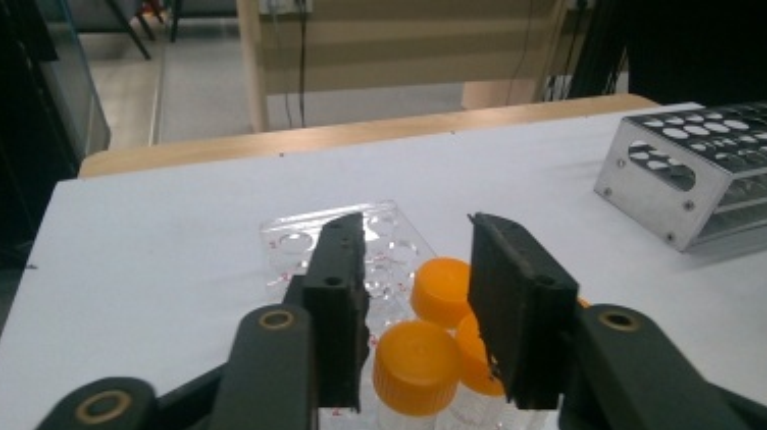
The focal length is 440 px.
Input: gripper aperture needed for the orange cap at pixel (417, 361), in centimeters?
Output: 2 cm or so.
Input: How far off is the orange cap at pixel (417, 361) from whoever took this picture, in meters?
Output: Approximately 0.09 m.
